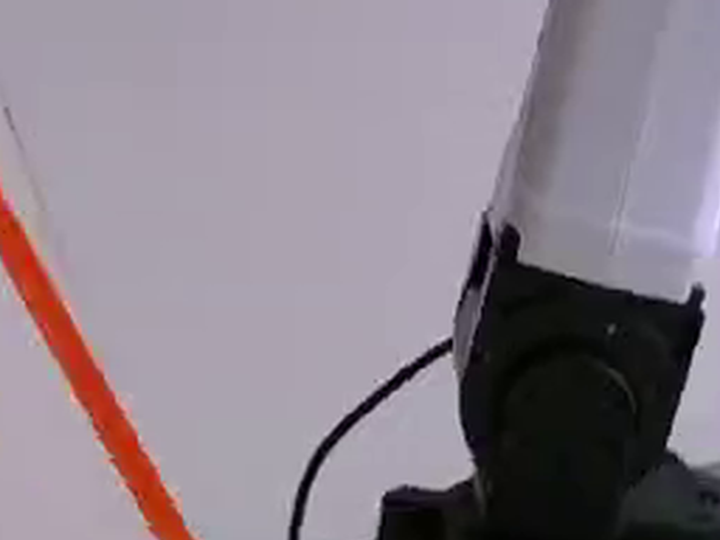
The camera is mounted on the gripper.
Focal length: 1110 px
The surface at 606,12 is at a depth of 283 millimeters.
The surface at 229,279 sits 874 millimeters from the camera.
The surface at 392,476 appears at a camera distance of 935 millimeters.
The difference in camera distance, the surface at 257,279 minus the surface at 572,530, is 554 millimeters.
Measured from the camera, the surface at 293,226 is 859 millimeters away.
The surface at 240,468 is at a depth of 933 millimeters.
The segment joining the surface at 572,530 and the surface at 392,476 has a length of 623 millimeters.
